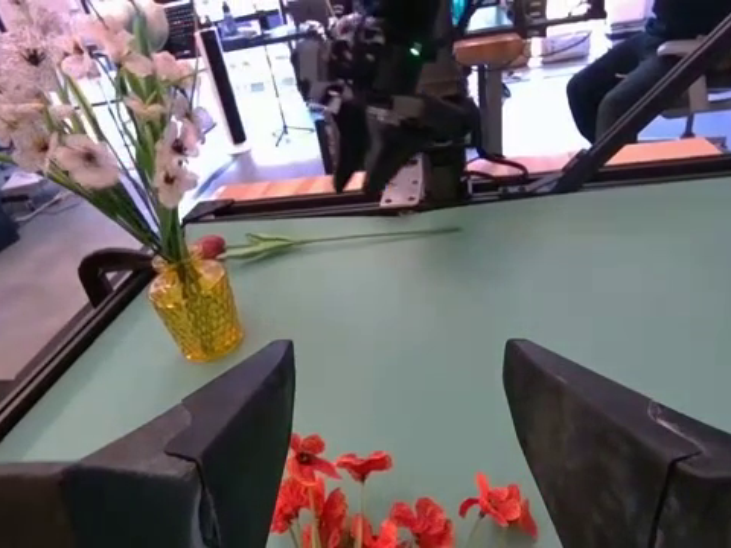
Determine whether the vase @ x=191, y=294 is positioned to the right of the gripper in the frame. Nope.
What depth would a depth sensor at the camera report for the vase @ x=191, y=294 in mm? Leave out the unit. 435
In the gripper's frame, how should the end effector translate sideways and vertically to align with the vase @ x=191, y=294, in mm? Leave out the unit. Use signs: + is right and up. (-155, -106)
